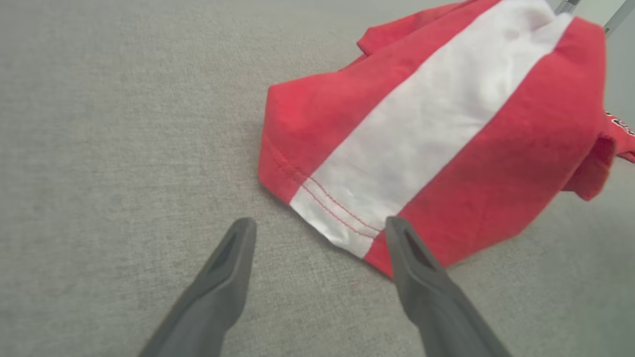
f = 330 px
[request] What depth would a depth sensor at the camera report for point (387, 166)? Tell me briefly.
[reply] Close to 13.4 cm.
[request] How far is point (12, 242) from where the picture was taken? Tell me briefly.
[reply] It's 10.4 cm away.
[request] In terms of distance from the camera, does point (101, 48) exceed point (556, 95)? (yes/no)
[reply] Yes.
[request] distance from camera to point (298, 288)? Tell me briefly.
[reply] I'd estimate 13.1 cm.
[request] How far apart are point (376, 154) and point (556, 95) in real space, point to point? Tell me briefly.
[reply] My estimate is 6.8 cm.
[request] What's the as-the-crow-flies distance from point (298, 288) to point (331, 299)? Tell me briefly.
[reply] Best guess: 1.5 cm.
